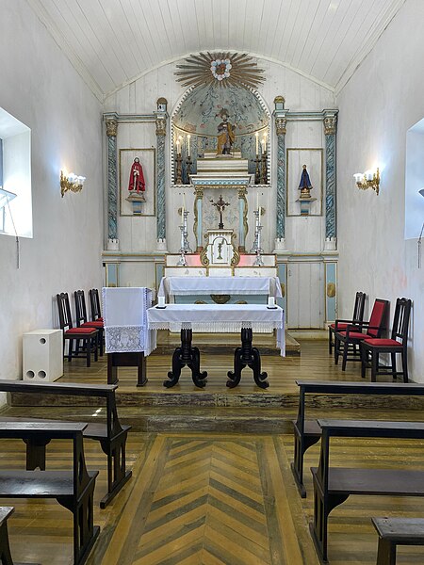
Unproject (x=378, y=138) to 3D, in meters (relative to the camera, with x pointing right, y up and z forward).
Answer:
(2.28, 1.97, 6.61)

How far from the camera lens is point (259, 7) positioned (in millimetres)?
7254

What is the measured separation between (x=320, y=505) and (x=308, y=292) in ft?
21.9

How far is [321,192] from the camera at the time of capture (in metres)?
9.10

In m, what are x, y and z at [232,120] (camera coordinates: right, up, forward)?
(0.41, 3.27, 9.71)

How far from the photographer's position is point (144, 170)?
9.22m

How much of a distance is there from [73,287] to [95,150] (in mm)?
2757

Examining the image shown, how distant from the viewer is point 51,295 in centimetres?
639

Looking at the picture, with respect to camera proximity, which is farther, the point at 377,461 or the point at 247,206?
the point at 247,206

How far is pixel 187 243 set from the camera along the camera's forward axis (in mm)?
8711

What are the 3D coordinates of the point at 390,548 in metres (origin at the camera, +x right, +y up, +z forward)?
(0.62, -0.92, 1.66)

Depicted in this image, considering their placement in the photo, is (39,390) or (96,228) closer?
(39,390)

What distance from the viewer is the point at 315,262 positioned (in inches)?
358

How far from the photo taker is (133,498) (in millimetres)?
3203

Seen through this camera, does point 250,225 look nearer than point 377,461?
No

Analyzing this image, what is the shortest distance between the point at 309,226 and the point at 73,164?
4.42 metres

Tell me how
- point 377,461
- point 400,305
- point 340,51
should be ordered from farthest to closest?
point 340,51 > point 400,305 > point 377,461

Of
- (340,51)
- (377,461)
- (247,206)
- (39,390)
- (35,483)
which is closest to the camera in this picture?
(35,483)

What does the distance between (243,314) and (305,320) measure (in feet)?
13.9

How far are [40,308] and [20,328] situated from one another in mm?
624

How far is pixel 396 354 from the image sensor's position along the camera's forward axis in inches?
232

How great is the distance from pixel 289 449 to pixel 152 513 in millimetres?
1526

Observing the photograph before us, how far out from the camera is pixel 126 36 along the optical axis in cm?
750
